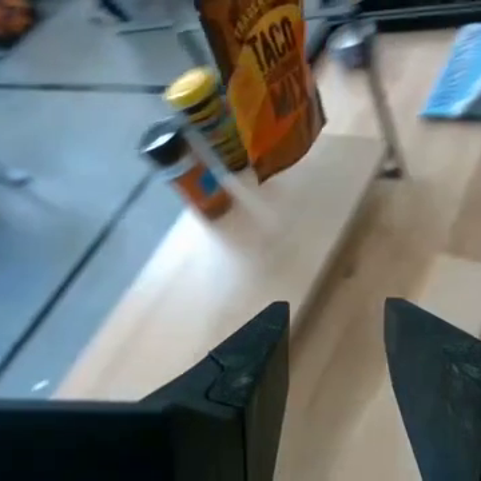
Which way along the image's horizontal axis does the lid near <163, 147> need to go to meet the packet near <253, 27>? Reply with left or right. Return JSON.
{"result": "right"}
Is the lid near <163, 147> wider than 3 inches in width? Return JSON.
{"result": false}
which way does the packet near <253, 27> move in the image to get to the lid near <163, 147>, up or down? Return JSON.
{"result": "down"}
The packet near <253, 27> stays put; to reach it, must the lid near <163, 147> move farther from the camera or closer to it? Return JSON.
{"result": "closer"}
